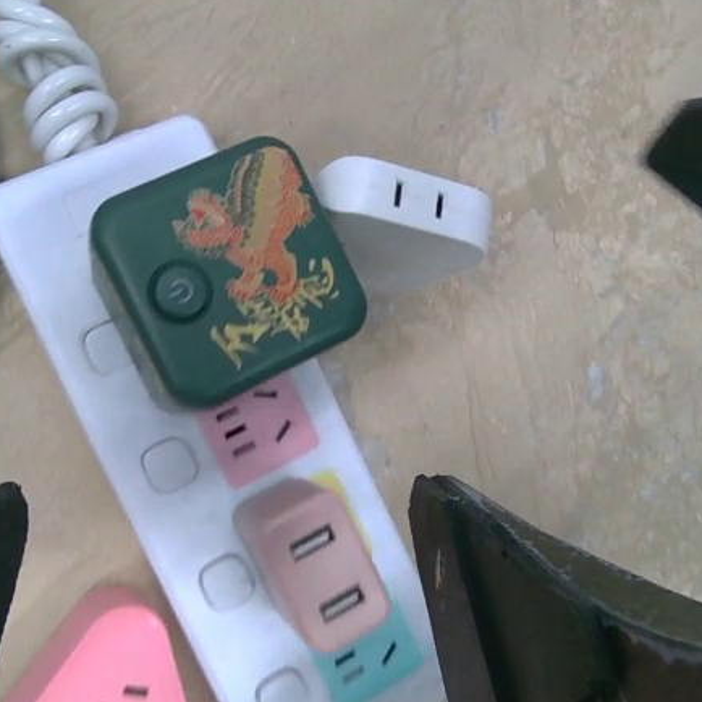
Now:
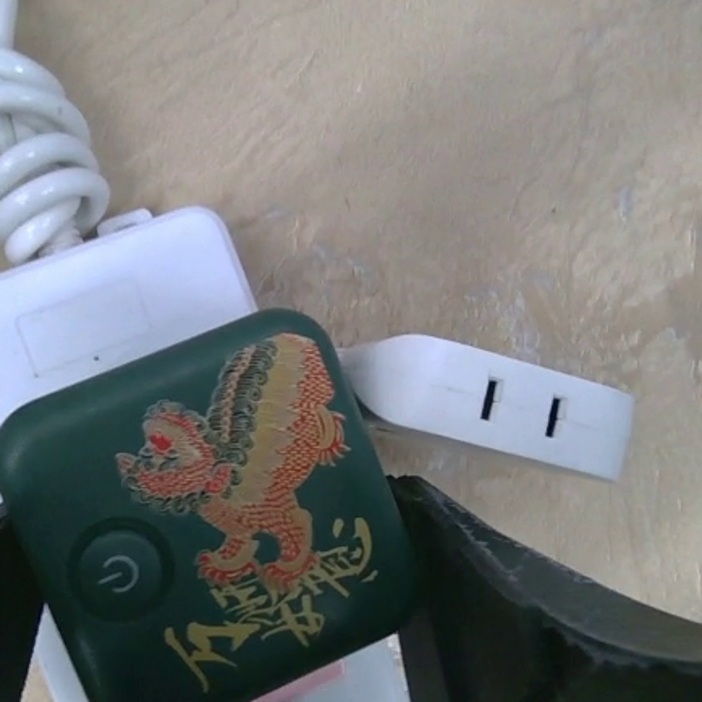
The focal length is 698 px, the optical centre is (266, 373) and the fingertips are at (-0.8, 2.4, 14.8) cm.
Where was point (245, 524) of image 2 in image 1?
[255, 262]
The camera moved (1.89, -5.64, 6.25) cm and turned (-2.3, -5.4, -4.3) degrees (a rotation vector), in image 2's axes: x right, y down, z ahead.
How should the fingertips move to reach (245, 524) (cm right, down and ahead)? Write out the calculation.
Same point in image 1: (255, 262)
Lens distortion: small
With the camera's turn undone = (255, 262) rotated by (2.3, 5.4, 4.3) degrees = (331, 235)
Shift in y = 235 − 524 = -289 px
Pixels from centre = 235 − 373 = -138 px
Depth = (focal length × move down − pixels from centre × move ahead) / shift = (698 × (-5.64) − (-138) × 6.25) / (-289) = (-3936.72 − (-862.5)) / (-289) = -3074.22 / (-289) = 10.6 cm
Right of the camera = (x − centre x) × depth / focal length = (245 − 266) × 10.6 / 698 = -0.3 cm
Down from the camera = (y − centre y) × depth / focal length = (524 − 373) × 10.6 / 698 = 2.3 cm
Offset = (right, down, depth) − fingertips = (-0.3, 2.3, 10.6) − (-0.8, 2.4, 14.8) = (0.5, -0.1, -4.2) cm
Between the fingers? no
